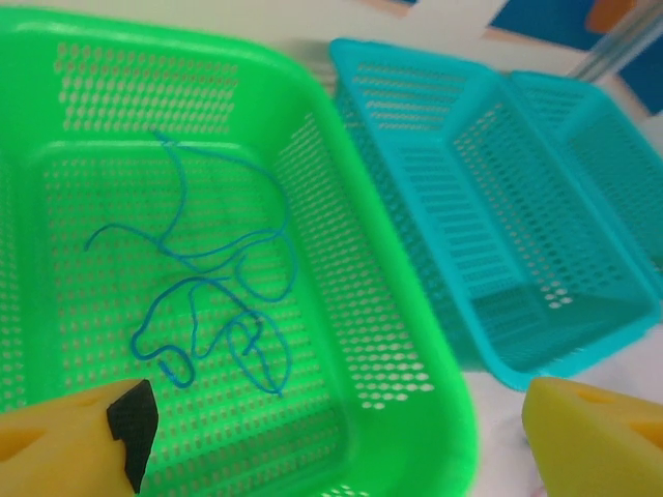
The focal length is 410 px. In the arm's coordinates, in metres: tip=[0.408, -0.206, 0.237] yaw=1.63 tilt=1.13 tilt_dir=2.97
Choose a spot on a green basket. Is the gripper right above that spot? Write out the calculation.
Green basket: at (371, 418)
Spot straight below the gripper: (195, 487)
Error right in the picture ≈ 0.115 m
Error up in the picture ≈ 0.046 m
Picture right, in the arm's axes = (cos(yaw), sin(yaw)) = (cos(1.63), sin(1.63)) = (-0.059, 0.998)
Picture up, in the arm's axes = (-sin(yaw), cos(yaw)) = (-0.998, -0.059)
Move = error right · picture right + error up · picture up = 0.115 · (-0.059, 0.998) + 0.046 · (-0.998, -0.059) = (-0.053, 0.112) m
Target = tip + move = (0.408, -0.206) + (-0.053, 0.112) = (0.355, -0.094) m
Length of the move = √((-0.053)² + 0.112²) = 0.124 m
Lined up (within 0.02 m)? 0.124 ≥ 0.02, so no
